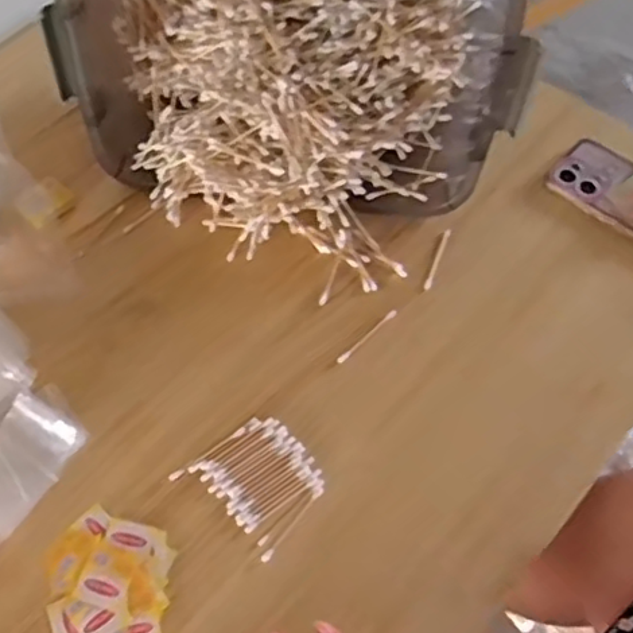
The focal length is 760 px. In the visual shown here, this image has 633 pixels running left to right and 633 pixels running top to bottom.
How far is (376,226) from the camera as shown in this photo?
0.752m

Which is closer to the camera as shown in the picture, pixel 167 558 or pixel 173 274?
pixel 167 558

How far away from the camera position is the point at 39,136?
0.839 meters

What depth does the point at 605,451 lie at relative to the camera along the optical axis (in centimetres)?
65.9

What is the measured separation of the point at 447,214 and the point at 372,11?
197 mm

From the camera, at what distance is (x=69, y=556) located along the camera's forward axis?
22.58 inches

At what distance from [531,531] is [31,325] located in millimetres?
469

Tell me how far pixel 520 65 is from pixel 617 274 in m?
0.222

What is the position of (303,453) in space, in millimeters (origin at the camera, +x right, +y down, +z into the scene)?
(-11, 114, 621)

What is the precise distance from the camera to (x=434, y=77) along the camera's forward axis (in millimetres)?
735

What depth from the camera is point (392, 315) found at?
0.700m

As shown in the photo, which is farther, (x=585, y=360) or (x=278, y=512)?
(x=585, y=360)

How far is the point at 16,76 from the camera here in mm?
805

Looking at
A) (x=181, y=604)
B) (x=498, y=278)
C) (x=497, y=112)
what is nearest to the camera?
(x=181, y=604)

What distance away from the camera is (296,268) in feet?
2.349

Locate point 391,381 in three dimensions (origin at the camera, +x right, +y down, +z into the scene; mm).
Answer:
(65, 59, 676)

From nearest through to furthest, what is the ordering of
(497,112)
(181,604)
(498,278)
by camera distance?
(181,604) < (497,112) < (498,278)

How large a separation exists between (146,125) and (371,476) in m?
0.407

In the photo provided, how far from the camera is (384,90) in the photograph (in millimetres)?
730

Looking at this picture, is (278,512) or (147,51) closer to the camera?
(278,512)

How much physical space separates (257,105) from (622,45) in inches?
53.56

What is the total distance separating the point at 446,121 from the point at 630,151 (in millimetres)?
201

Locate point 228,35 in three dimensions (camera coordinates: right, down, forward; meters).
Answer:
(-0.080, -0.249, 0.692)
